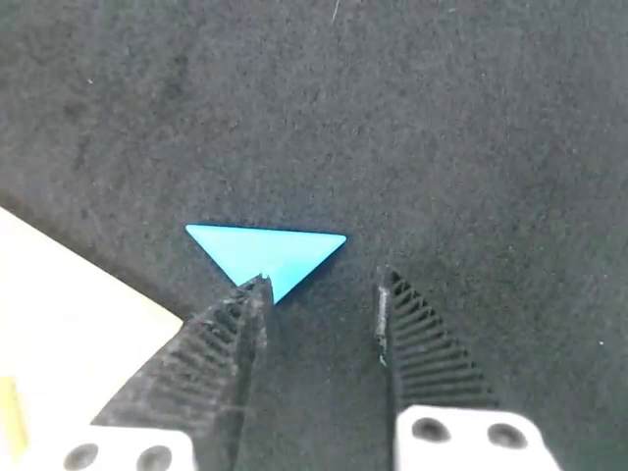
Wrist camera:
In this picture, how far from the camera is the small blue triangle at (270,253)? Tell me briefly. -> 0.137m or so.
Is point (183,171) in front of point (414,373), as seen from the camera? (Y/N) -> N
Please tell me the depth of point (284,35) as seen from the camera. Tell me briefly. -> About 0.137m.
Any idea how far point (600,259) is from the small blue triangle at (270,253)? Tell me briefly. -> Roughly 0.116m in a straight line.
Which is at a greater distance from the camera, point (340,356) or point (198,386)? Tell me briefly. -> Point (340,356), by depth.
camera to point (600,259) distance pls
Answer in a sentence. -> I'd estimate 0.157m.
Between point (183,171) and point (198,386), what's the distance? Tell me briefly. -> Close to 0.069m.
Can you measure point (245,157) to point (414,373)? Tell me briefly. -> About 0.081m, straight-line.
